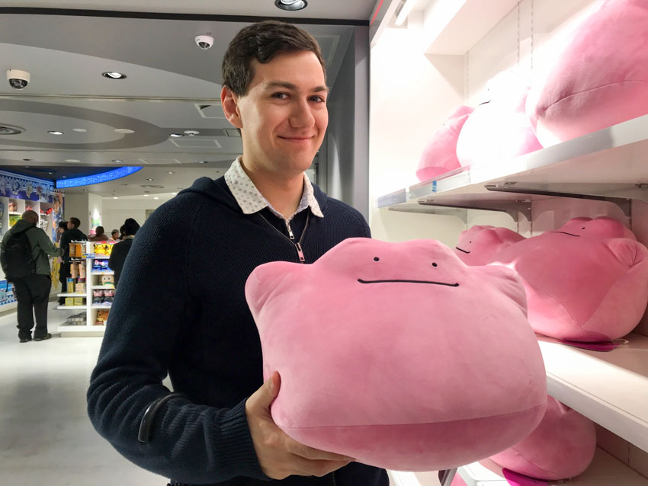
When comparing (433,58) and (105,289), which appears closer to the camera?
(433,58)

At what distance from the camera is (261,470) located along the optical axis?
2.06ft

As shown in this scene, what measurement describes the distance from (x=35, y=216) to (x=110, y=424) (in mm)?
6198

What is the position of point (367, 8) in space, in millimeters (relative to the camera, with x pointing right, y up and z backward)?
(221, 1203, -2299)

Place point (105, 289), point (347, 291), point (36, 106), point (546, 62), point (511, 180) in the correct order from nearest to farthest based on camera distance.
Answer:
1. point (347, 291)
2. point (546, 62)
3. point (511, 180)
4. point (36, 106)
5. point (105, 289)

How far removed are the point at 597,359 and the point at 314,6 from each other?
6.85 feet

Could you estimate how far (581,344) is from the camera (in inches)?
40.3

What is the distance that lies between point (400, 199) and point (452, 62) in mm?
877

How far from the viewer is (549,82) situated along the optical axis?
796mm

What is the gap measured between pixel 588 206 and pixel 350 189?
1499 mm

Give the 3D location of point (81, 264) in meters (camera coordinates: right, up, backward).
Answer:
(-3.59, -0.32, -6.64)

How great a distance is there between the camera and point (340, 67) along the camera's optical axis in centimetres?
309

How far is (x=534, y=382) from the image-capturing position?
510mm

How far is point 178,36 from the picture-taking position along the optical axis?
2566mm

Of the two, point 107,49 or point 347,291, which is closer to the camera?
point 347,291

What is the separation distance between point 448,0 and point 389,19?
24 centimetres

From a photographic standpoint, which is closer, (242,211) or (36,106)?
(242,211)

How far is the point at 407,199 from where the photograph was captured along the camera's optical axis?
154 cm

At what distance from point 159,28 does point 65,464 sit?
8.46ft

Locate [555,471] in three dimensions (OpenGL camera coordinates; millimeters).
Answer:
(540, -535, -1046)

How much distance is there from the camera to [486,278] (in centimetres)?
60

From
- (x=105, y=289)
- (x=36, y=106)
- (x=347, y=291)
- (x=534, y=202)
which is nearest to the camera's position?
(x=347, y=291)

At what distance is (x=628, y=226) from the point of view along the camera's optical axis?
3.82 feet
